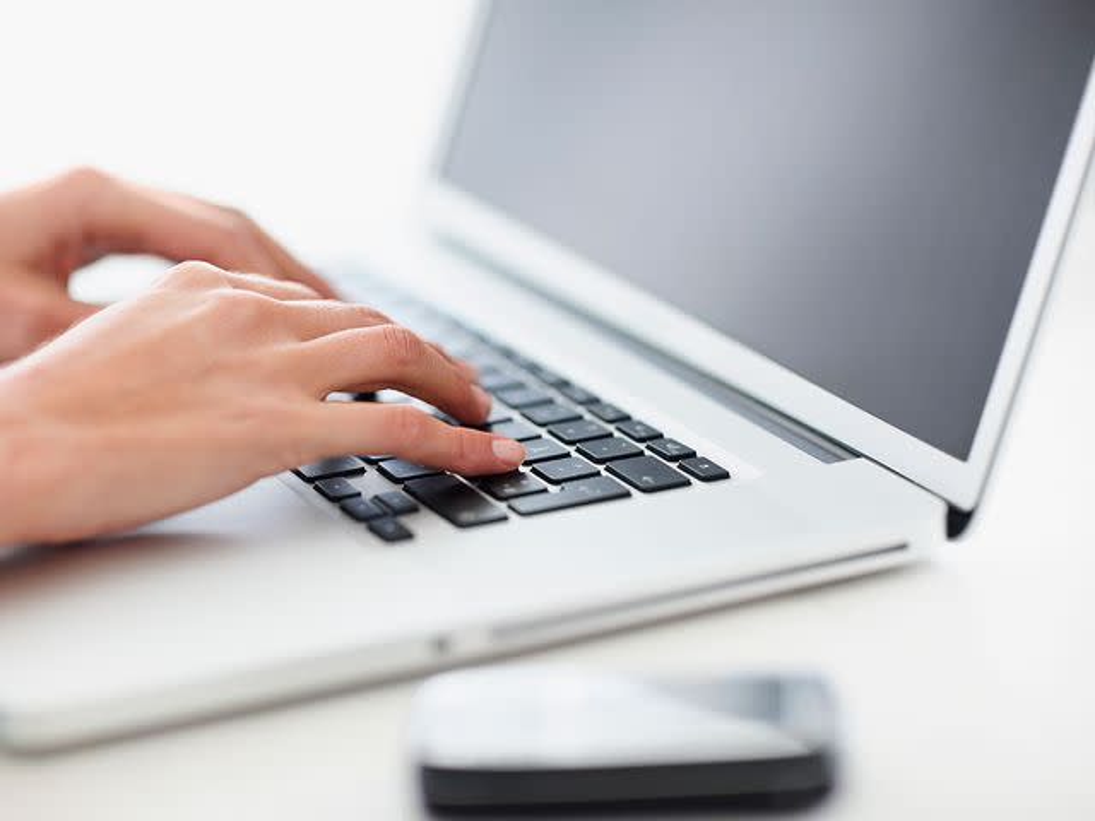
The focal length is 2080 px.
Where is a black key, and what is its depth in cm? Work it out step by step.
Position in the image: (572, 496)
Endpoints: (510, 507), (623, 486)
Span in pixels = √((623 − 510)² + (507 − 486)²) = 115 px
Real span ≈ 2.9 cm
Depth = focal length × real span ÷ span in pixels = 2080 × 2.9 ÷ 115 = 52.5 cm
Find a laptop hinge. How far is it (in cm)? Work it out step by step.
Position in the image: (678, 368)
Endpoints: (435, 235), (852, 457)
Span in pixels = √((852 − 435)² + (457 − 235)²) = 472 px
Real span ≈ 13.3 cm
Depth = focal length × real span ÷ span in pixels = 2080 × 13.3 ÷ 472 = 58.6 cm
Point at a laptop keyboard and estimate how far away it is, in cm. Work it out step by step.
Position in the image: (526, 414)
Endpoints: (296, 469), (724, 469)
Span in pixels = 724 − 296 = 428 px
Real span ≈ 11.2 cm
Depth = focal length × real span ÷ span in pixels = 2080 × 11.2 ÷ 428 = 54.4 cm
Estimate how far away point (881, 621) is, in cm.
49.9
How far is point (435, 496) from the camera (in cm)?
51.6
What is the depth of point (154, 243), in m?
0.630
